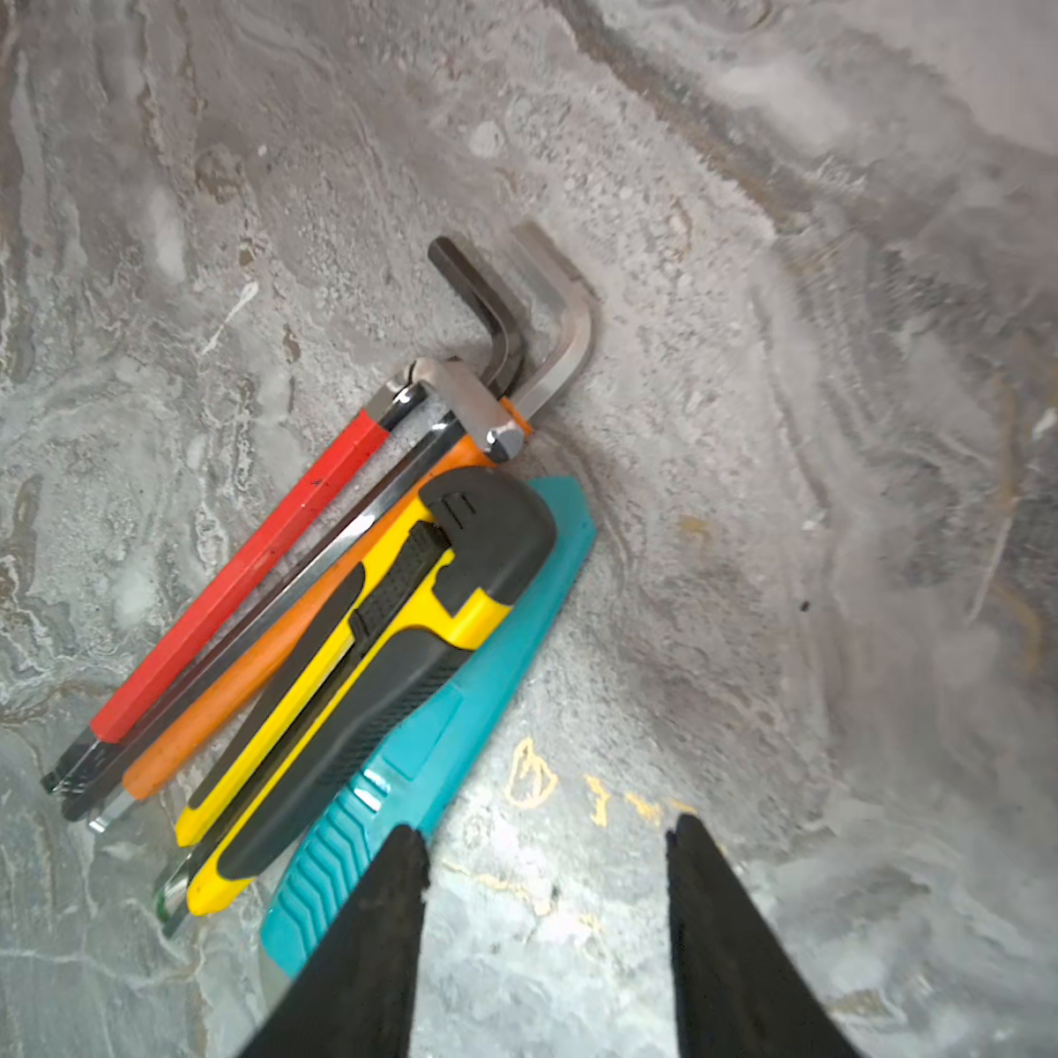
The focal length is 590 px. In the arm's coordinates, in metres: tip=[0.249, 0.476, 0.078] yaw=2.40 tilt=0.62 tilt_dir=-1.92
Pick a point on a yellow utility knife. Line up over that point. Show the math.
Yellow utility knife: pixel (358, 668)
Spot straight below the gripper: (588, 749)
Gap right in the image ≈ -0.051 m
Gap up in the image ≈ 0.022 m
Image right, in the arm's axes = (cos(yaw), sin(yaw)) = (cos(2.40), sin(2.40)) = (-0.737, 0.675)
Image up, in the arm's axes = (-sin(yaw), cos(yaw)) = (-0.675, -0.737)
Move = gap right × image right + gap up × image up = -0.051 × (-0.737, 0.675) + 0.022 × (-0.675, -0.737) = (0.023, -0.051) m
Target = tip + move = (0.249, 0.476) + (0.023, -0.051) = (0.272, 0.425) m
Distance to move = √(0.023² + (-0.051)²) = 0.056 m
Already lined up (within 0.02 m)? 0.056 ≥ 0.02, so no
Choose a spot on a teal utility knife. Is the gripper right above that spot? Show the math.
Teal utility knife: pixel (496, 659)
Spot straight below the gripper: (588, 749)
Gap right in the image ≈ -0.021 m
Gap up in the image ≈ 0.023 m
Image right, in the arm's axes = (cos(yaw), sin(yaw)) = (cos(2.40), sin(2.40)) = (-0.737, 0.675)
Image up, in the arm's axes = (-sin(yaw), cos(yaw)) = (-0.675, -0.737)
Move = gap right × image right + gap up × image up = -0.021 × (-0.737, 0.675) + 0.023 × (-0.675, -0.737) = (0.000, -0.031) m
Target = tip + move = (0.249, 0.476) + (0.000, -0.031) = (0.249, 0.445) m
Distance to move = √(0.000² + (-0.031)²) = 0.031 m
Lined up (within 0.02 m)? 0.031 ≥ 0.02, so no
